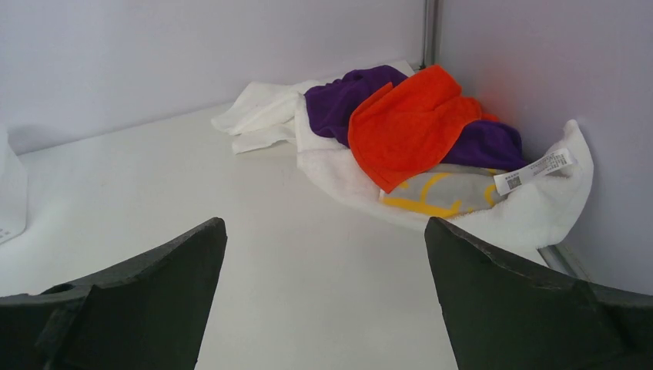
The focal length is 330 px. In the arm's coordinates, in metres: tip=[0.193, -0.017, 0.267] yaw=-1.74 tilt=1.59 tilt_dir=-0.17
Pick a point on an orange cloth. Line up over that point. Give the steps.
Orange cloth: pixel (409, 121)
Going straight down, the gripper lands at: (370, 359)
Error right in the picture ≈ 0.087 m
Error up in the picture ≈ 0.305 m
Picture right, in the arm's axes = (cos(yaw), sin(yaw)) = (cos(-1.74), sin(-1.74)) = (-0.168, -0.986)
Picture up, in the arm's axes = (-sin(yaw), cos(yaw)) = (0.986, -0.168)
Move = error right × picture right + error up × picture up = 0.087 × (-0.168, -0.986) + 0.305 × (0.986, -0.168) = (0.286, -0.137) m
New position = tip + move = (0.193, -0.017) + (0.286, -0.137) = (0.479, -0.154) m
Length of the move = √(0.286² + (-0.137)²) = 0.317 m
Lined up already (within 0.02 m)? 0.317 ≥ 0.02, so no
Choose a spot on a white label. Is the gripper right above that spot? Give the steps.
White label: pixel (558, 158)
Going straight down, the gripper lands at: (370, 359)
Error right in the picture ≈ 0.235 m
Error up in the picture ≈ 0.179 m
Picture right, in the arm's axes = (cos(yaw), sin(yaw)) = (cos(-1.74), sin(-1.74)) = (-0.168, -0.986)
Picture up, in the arm's axes = (-sin(yaw), cos(yaw)) = (0.986, -0.168)
Move = error right × picture right + error up × picture up = 0.235 × (-0.168, -0.986) + 0.179 × (0.986, -0.168) = (0.137, -0.262) m
New position = tip + move = (0.193, -0.017) + (0.137, -0.262) = (0.330, -0.279) m
Length of the move = √(0.137² + (-0.262)²) = 0.296 m
Lined up (within 0.02 m)? 0.296 ≥ 0.02, so no
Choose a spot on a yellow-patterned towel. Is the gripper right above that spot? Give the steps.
Yellow-patterned towel: pixel (452, 190)
Going straight down, the gripper lands at: (370, 359)
Error right in the picture ≈ 0.125 m
Error up in the picture ≈ 0.190 m
Picture right, in the arm's axes = (cos(yaw), sin(yaw)) = (cos(-1.74), sin(-1.74)) = (-0.168, -0.986)
Picture up, in the arm's axes = (-sin(yaw), cos(yaw)) = (0.986, -0.168)
Move = error right × picture right + error up × picture up = 0.125 × (-0.168, -0.986) + 0.190 × (0.986, -0.168) = (0.166, -0.155) m
New position = tip + move = (0.193, -0.017) + (0.166, -0.155) = (0.359, -0.172) m
Length of the move = √(0.166² + (-0.155)²) = 0.227 m
Lined up (within 0.02 m)? 0.227 ≥ 0.02, so no
